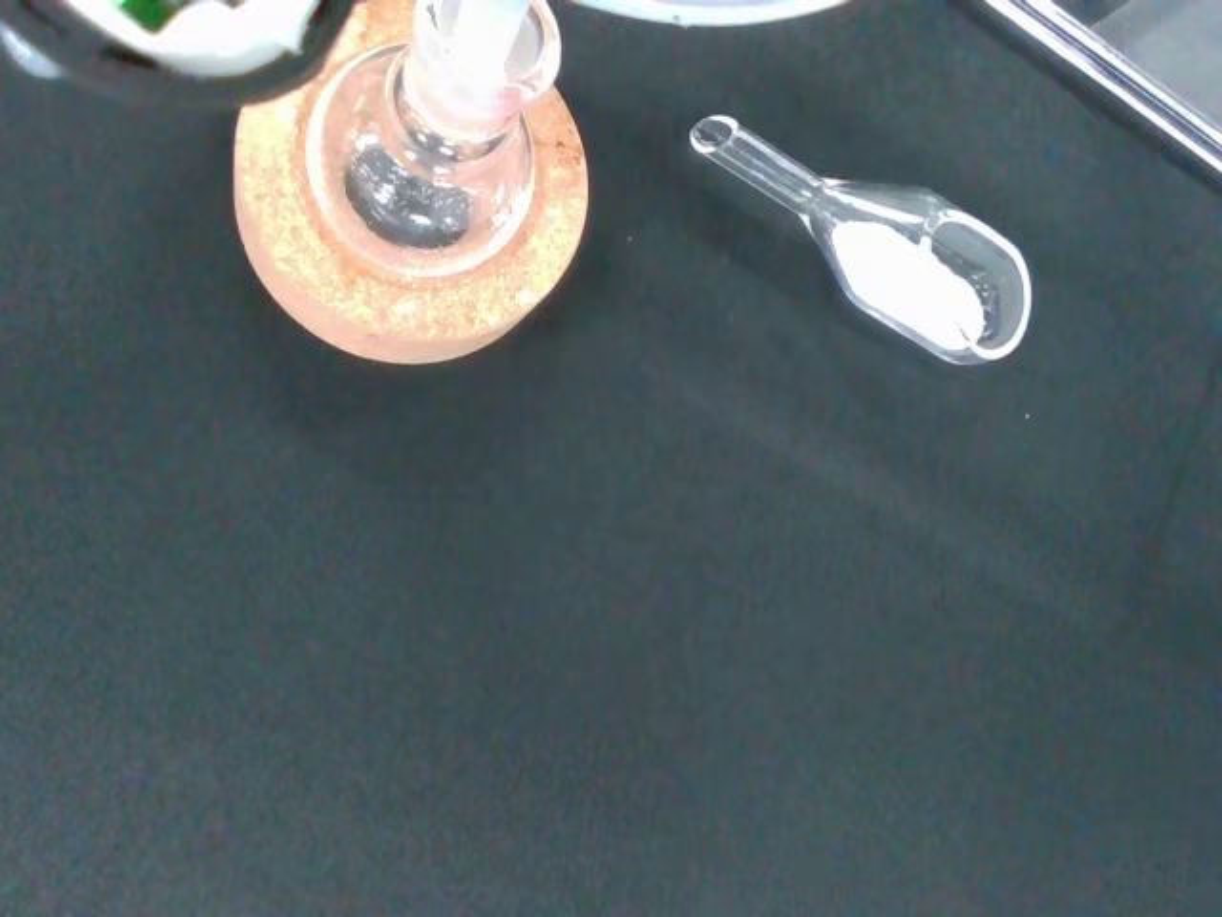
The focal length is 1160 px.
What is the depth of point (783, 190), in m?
0.32
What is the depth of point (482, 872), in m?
0.28
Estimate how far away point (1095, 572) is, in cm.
34.3
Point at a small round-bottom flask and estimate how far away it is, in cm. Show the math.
Location: (409, 190)
Edges: (238, 200), (583, 162)
Apparent size = sqrt((583 - 238)**2 + (200 - 162)**2) = 347 px
Actual size ~ 7.8 cm
Distance = focal length * actual size / apparent size = 1160 * 7.8 / 347 = 26.1 cm
